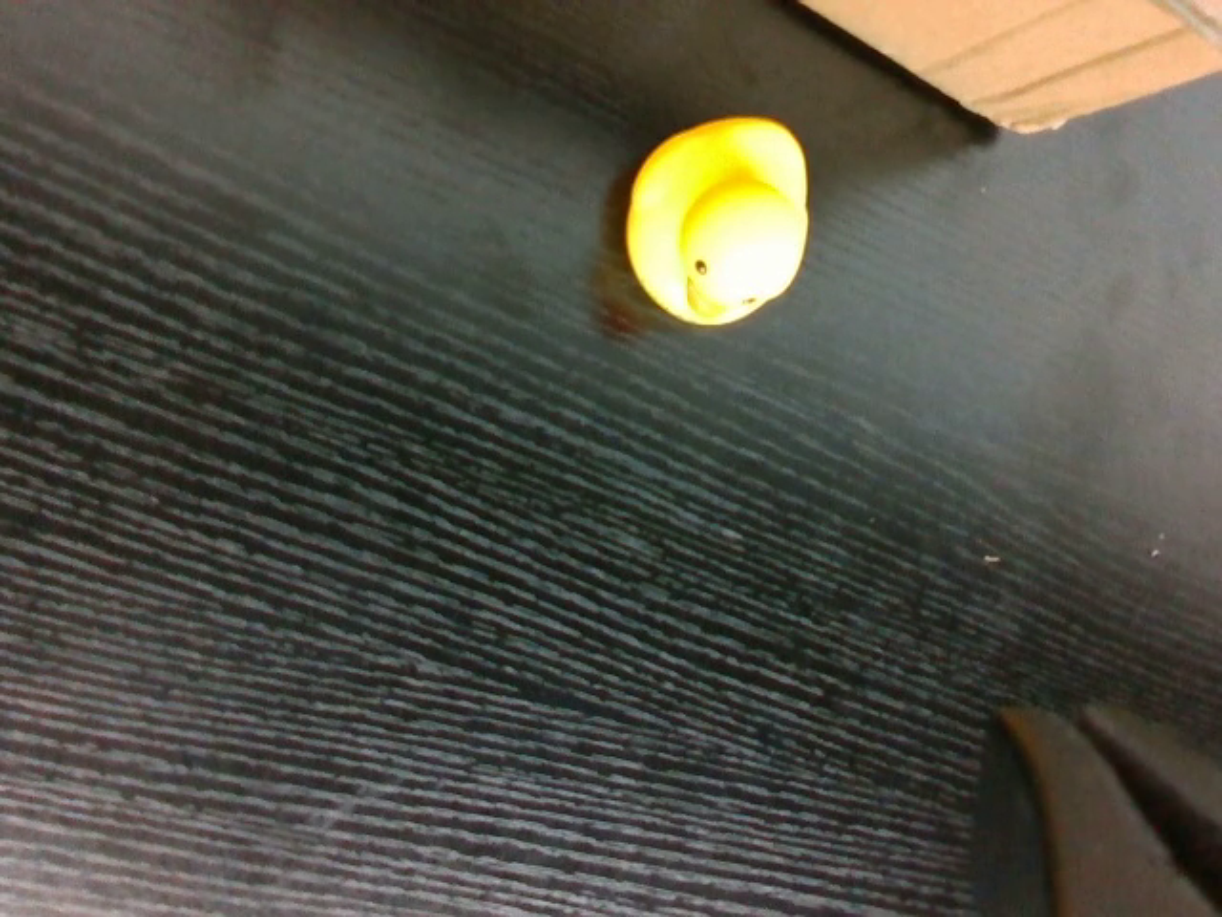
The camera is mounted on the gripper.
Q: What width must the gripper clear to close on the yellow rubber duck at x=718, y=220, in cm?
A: Probably around 4.3cm.
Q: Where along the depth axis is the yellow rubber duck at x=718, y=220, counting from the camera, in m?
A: Approximately 0.266m.
